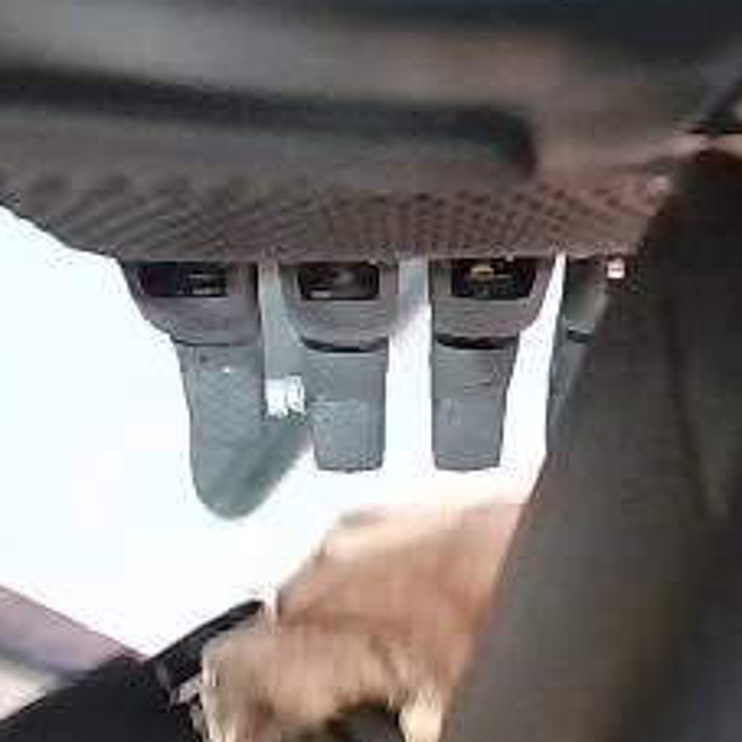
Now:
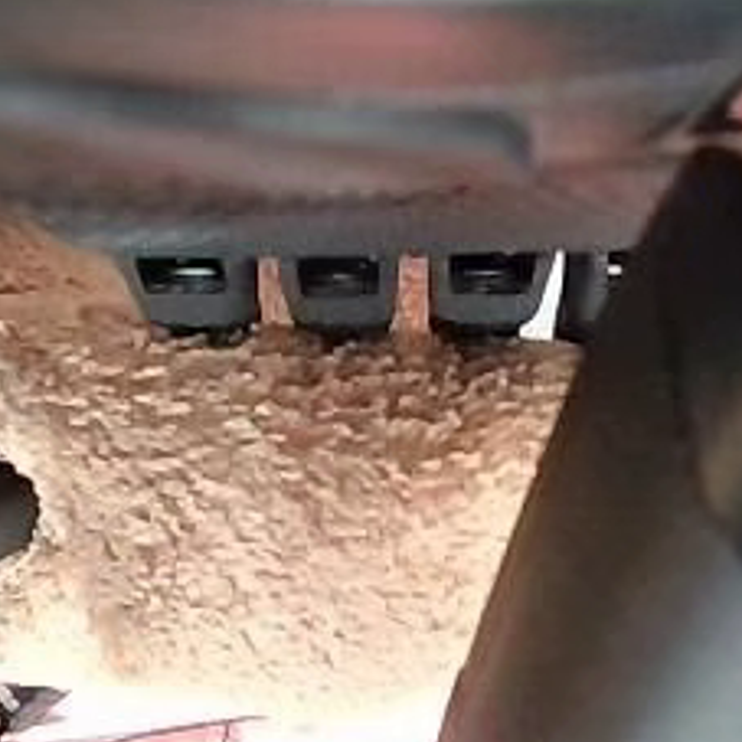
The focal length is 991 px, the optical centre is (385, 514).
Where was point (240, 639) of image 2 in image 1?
moved
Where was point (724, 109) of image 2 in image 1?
on the gripper
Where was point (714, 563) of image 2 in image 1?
on the gripper
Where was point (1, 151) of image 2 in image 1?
on the gripper
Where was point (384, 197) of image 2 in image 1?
on the gripper
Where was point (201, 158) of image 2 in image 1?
on the gripper
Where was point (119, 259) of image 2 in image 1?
on the gripper
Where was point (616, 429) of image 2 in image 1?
on the gripper
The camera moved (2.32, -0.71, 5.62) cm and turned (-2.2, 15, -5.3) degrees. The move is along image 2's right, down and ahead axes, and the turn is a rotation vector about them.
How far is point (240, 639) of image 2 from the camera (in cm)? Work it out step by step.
Same point in image 1: it moved, so can't triangulate
Estimated depth ≈ 14.0 cm
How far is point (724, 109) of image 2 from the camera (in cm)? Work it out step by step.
Same point in image 1: it moves with the camera, so can't triangulate
Estimated depth ≈ 5.7 cm
